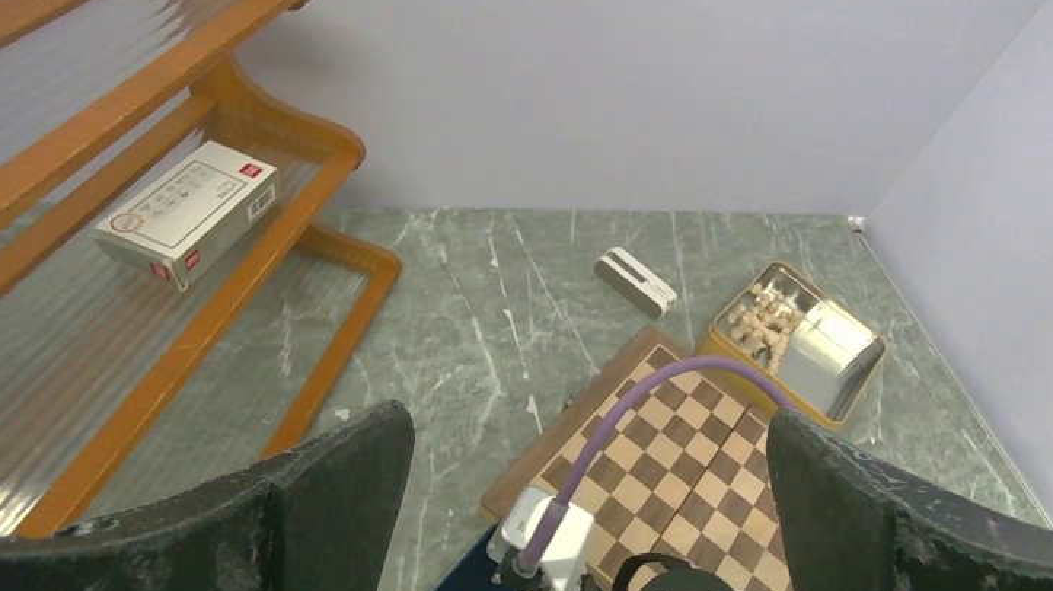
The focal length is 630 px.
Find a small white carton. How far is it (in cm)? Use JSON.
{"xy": [187, 214], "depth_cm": 42.5}
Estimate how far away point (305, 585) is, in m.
0.10
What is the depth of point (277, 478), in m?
0.09
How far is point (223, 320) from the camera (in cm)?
42.4
